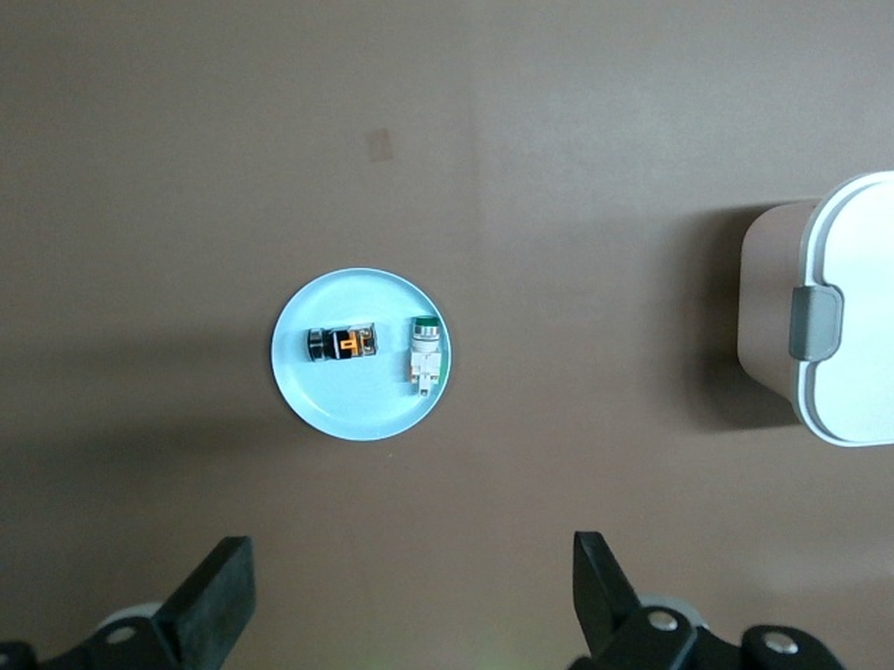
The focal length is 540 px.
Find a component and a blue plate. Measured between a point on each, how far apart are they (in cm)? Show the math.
Component: at (342, 342), depth ~ 54.4 cm
Blue plate: at (358, 398), depth ~ 58.8 cm
Difference in the image plane ~ 6.1 cm
Depth difference = 58.8 - 54.4 = 4.4 cm
Straight-line distance = sqrt(difference in the image plane**2 + depth difference**2) = sqrt(6.1**2 + 4.4**2) = 7.5 cm
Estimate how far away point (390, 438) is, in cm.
60.5
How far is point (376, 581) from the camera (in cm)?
63.8
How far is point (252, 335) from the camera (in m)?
0.569
